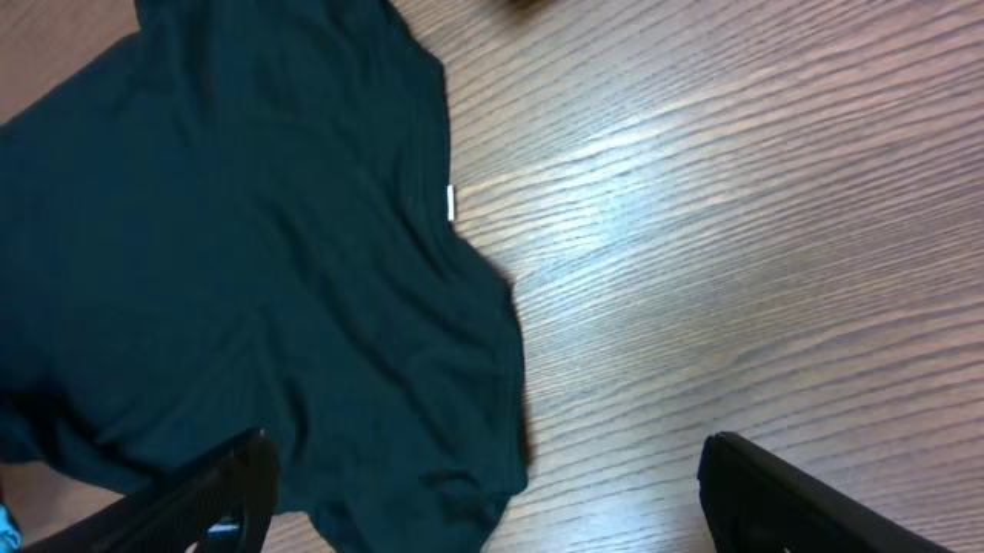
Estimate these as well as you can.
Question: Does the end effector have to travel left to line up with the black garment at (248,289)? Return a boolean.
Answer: True

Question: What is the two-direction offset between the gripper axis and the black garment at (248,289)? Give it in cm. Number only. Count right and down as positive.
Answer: -21.0, 11.9

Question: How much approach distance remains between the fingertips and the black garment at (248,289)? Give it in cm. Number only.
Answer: 31.3

